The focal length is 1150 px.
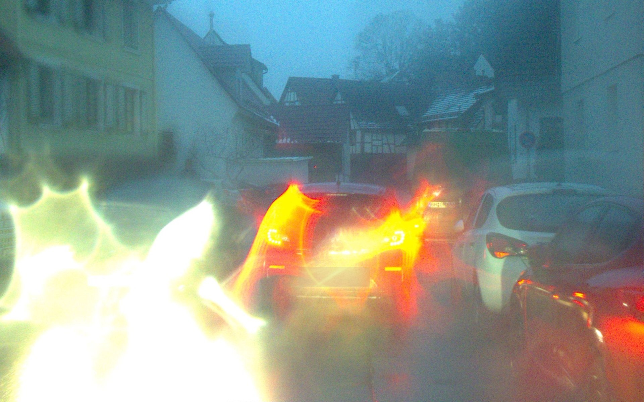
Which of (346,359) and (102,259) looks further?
(102,259)

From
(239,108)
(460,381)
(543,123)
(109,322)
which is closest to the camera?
(460,381)

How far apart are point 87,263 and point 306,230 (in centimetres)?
295

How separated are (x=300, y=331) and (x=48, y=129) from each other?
20.3 meters

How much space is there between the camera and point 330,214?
38.2 feet

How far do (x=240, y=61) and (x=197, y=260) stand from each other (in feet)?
148

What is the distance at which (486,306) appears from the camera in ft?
36.1

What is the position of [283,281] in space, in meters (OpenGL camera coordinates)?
(-0.37, -0.86, -11.66)

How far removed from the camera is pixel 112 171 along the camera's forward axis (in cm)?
3455

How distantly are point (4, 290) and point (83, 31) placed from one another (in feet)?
60.2

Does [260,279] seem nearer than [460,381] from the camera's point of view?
No

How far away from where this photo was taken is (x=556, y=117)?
4458cm

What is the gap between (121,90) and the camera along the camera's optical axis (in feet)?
115

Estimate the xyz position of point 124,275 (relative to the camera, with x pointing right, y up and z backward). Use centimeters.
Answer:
(-223, -90, -1313)

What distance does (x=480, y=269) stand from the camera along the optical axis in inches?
454

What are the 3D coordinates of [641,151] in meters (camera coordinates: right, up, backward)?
(5.80, 0.81, -20.72)

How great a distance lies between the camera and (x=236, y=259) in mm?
11675

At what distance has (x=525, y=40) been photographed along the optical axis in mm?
46339

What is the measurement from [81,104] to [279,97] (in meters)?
41.2

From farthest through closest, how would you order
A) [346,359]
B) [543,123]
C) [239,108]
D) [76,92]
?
[239,108] > [543,123] > [76,92] > [346,359]

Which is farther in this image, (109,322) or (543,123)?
(543,123)

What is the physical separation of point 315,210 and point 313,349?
139cm

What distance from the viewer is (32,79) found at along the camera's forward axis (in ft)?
96.7
